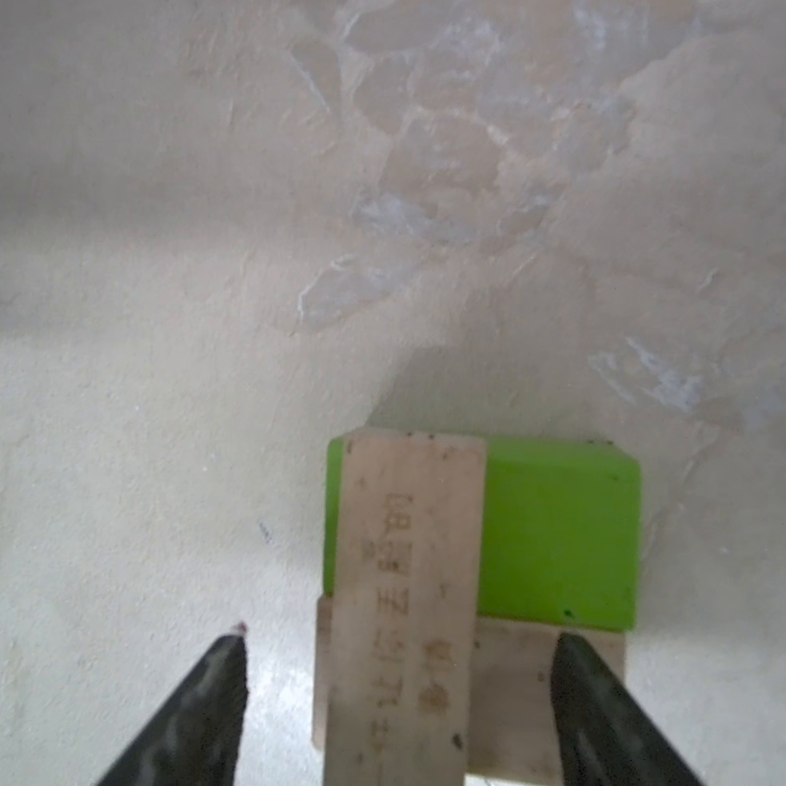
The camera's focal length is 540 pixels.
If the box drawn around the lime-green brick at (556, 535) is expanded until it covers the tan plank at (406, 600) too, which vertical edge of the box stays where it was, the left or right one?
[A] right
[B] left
[A]
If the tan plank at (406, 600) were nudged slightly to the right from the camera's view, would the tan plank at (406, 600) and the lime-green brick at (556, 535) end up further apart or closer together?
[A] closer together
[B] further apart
[A]
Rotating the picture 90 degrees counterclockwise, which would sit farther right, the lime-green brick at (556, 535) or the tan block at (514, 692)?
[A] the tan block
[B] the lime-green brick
[A]
